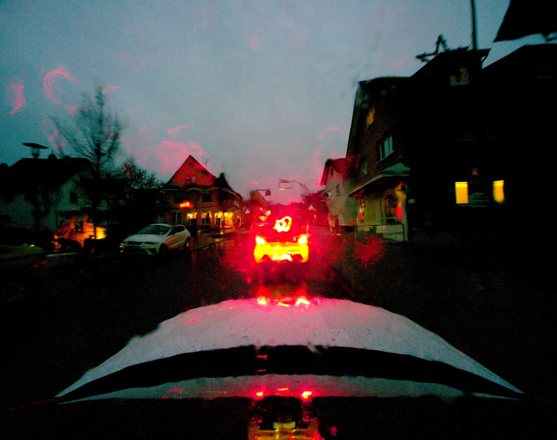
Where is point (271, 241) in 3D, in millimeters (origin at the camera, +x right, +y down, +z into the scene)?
(-314, 657, 6118)

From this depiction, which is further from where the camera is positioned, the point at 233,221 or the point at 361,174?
the point at 233,221

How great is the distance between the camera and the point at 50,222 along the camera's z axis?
1019 inches

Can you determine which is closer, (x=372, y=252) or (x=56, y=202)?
(x=372, y=252)

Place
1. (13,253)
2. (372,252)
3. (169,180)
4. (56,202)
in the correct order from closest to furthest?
(13,253) → (372,252) → (56,202) → (169,180)

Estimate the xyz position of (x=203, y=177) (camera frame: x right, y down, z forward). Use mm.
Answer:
(-13845, -7155, 36613)

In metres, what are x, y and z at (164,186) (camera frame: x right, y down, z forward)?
(-10.06, -2.73, 17.79)

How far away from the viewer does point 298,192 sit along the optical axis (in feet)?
79.4

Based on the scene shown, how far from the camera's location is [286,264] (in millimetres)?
5961

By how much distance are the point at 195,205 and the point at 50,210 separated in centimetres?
1725

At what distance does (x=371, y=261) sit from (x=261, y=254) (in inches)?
140

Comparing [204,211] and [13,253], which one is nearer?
[13,253]

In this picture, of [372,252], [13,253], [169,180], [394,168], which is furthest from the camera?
[169,180]

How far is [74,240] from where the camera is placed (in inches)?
488

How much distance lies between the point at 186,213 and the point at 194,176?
6601 millimetres

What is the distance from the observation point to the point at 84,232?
12.4 meters

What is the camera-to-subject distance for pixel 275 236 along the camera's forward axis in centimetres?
614

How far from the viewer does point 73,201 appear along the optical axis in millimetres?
28292

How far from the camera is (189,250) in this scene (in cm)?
1115

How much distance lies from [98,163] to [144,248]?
3.76 m

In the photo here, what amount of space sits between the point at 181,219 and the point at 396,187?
3434 cm

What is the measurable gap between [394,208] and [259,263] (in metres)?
9.05

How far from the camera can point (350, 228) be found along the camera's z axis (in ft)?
75.6
